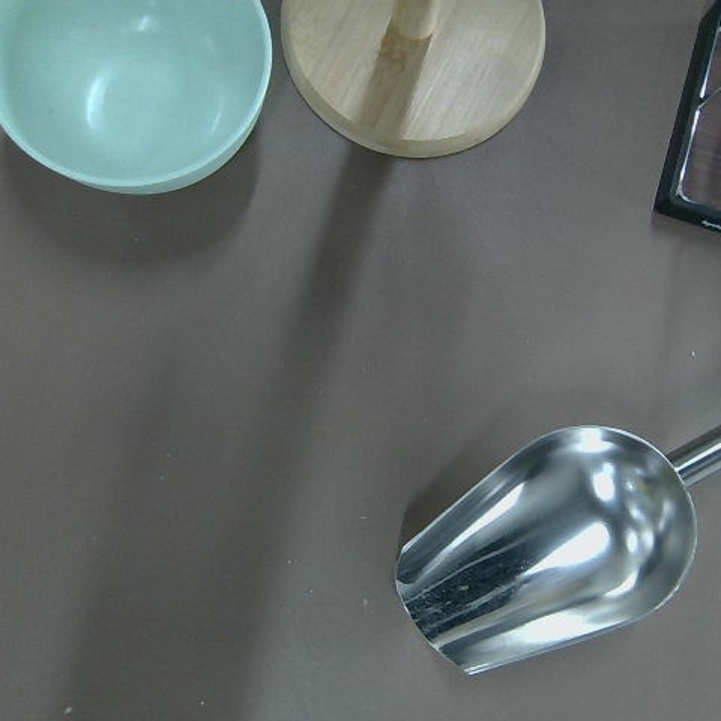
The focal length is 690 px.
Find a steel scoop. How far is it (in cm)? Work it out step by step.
Position in the image: (565, 549)
Opposite edges: (602, 427), (663, 605)
Size in the image = √((663 − 602)² + (605 − 427)²) = 188 px
True size ≈ 9.4 cm
Depth = focal length × true size ÷ size in the image = 690 × 9.4 ÷ 188 = 34.5 cm
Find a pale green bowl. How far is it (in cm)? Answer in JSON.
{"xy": [126, 87], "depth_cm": 37.6}
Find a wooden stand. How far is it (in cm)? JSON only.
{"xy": [412, 68], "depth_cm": 39.1}
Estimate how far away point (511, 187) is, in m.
0.393
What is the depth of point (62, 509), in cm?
35.0
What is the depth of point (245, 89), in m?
0.356
